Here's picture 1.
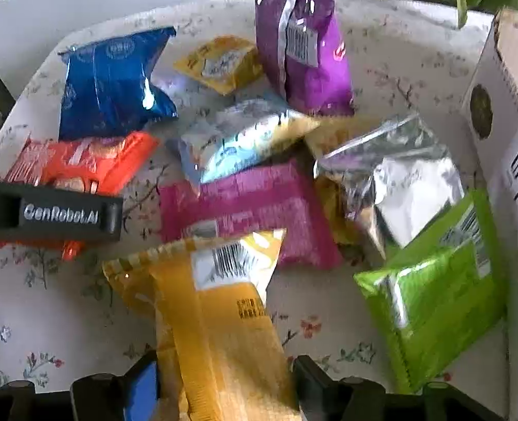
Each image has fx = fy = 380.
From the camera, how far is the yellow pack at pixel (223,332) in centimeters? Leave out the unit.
11.7
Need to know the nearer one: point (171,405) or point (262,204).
point (171,405)
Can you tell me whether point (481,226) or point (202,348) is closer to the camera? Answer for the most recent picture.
point (202,348)
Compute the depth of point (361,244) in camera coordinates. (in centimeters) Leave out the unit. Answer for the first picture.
17.9
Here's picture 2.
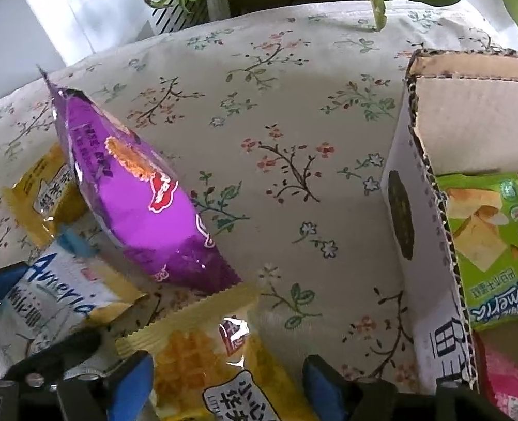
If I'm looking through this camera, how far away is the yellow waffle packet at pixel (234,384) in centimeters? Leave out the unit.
12.1
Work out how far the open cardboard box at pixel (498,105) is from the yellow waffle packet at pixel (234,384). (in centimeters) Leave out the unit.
15.5
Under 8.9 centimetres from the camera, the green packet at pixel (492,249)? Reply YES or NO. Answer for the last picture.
NO.
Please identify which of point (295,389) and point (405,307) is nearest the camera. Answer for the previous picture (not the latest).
point (295,389)
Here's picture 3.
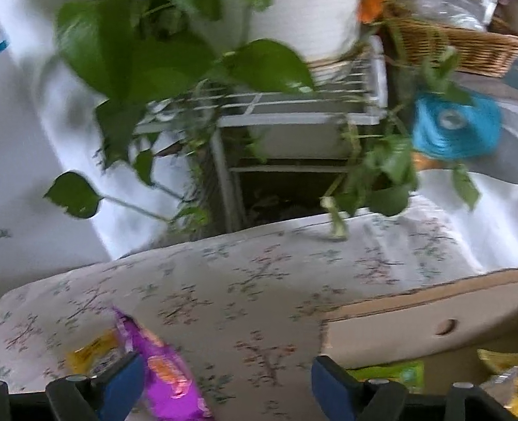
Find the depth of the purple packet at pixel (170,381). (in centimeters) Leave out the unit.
21.8
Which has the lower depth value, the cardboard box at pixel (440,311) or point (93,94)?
cardboard box at pixel (440,311)
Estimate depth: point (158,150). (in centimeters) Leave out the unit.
52.0
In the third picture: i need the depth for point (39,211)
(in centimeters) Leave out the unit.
39.3
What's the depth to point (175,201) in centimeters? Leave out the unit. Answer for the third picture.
58.3
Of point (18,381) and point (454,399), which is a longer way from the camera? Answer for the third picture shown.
point (18,381)
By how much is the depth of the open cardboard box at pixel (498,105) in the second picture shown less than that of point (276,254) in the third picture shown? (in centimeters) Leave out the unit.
27.1
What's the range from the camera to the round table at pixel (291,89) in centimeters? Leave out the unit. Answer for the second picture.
25.1
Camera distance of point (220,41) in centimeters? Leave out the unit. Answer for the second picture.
29.4
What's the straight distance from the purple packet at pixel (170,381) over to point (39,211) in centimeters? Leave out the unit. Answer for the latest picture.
28.6
